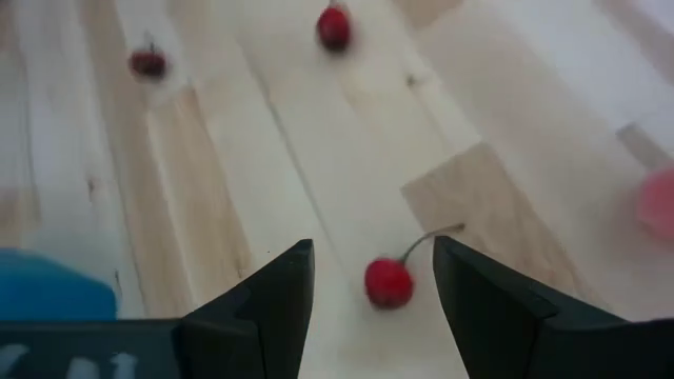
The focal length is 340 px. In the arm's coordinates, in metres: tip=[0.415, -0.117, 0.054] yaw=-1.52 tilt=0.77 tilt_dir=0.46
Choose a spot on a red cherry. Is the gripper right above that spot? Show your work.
Red cherry: pixel (390, 283)
Spot straight below the gripper: (398, 267)
Error right in the image ≈ -0.003 m
Error up in the image ≈ -0.007 m
Image right, in the arm's axes = (cos(yaw), sin(yaw)) = (cos(-1.52), sin(-1.52)) = (0.051, -0.999)
Image up, in the arm's axes = (-sin(yaw), cos(yaw)) = (0.999, 0.051)
Move = error right × image right + error up × image up = -0.003 × (0.051, -0.999) + (-0.007) × (0.999, 0.051) = (-0.007, 0.003) m
Target = tip + move = (0.415, -0.117) + (-0.007, 0.003) = (0.408, -0.114) m
Distance to move = √((-0.007)² + 0.003²) = 0.008 m
Lined up (within 0.02 m)? 0.008 < 0.02, so yes
